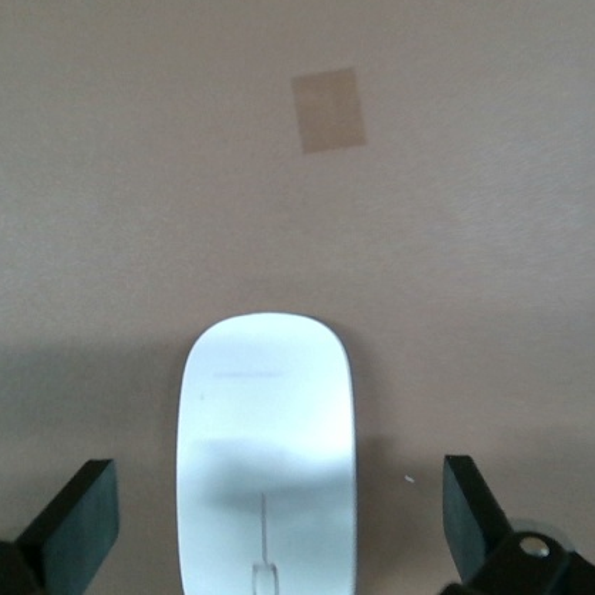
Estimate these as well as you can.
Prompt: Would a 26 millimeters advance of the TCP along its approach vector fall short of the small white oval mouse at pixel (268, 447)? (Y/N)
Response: N

